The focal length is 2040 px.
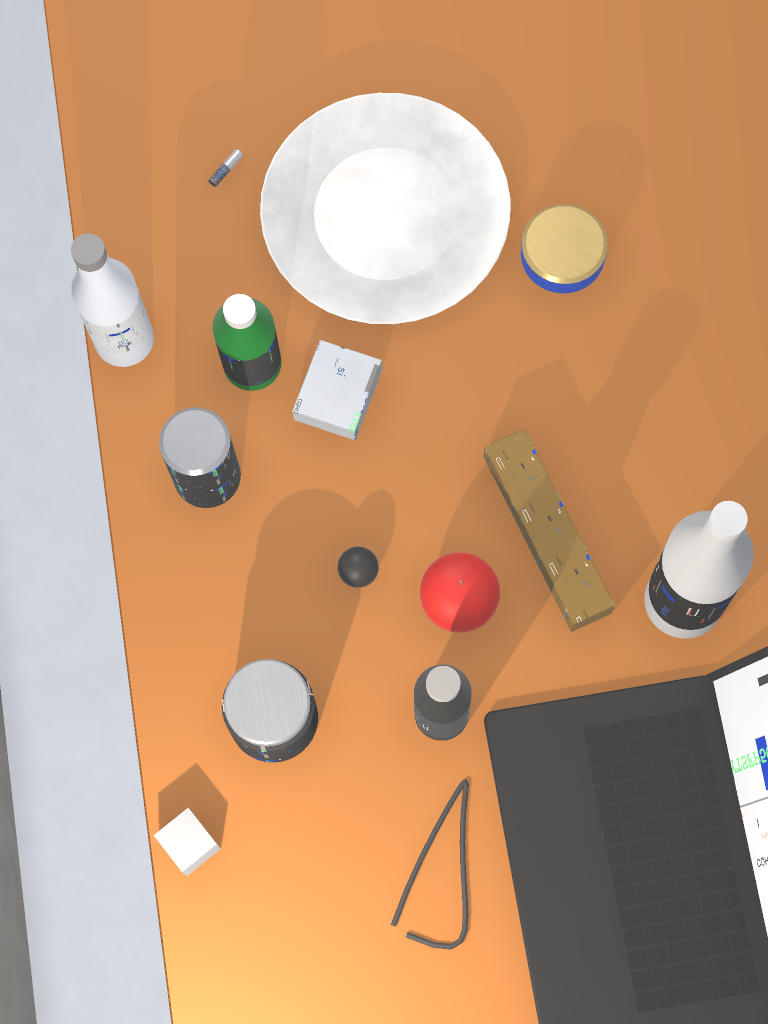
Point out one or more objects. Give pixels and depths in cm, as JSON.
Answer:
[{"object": "bottle", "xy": [247, 342], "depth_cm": 191.9}, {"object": "plate", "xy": [385, 208], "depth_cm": 207.5}]

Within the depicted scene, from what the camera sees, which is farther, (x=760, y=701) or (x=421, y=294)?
(x=421, y=294)

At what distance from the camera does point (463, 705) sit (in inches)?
71.73

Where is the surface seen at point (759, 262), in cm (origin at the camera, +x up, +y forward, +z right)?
(25.1, 205.6, 37.8)

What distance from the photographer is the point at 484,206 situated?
6.771 ft

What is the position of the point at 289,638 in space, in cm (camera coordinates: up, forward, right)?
(-12.1, 196.3, -9.1)

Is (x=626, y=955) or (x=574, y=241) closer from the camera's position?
(x=626, y=955)

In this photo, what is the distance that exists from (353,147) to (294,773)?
0.642 metres

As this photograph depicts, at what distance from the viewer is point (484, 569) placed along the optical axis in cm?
191.6

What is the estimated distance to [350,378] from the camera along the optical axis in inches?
78.71

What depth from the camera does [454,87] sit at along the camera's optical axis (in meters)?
2.113

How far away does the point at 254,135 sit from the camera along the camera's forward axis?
6.900 ft

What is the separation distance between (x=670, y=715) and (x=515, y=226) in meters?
0.521

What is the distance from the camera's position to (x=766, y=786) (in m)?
1.852

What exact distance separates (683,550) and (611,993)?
1.376 ft

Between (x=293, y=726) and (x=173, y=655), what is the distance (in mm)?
178

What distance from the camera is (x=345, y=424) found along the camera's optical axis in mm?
1987
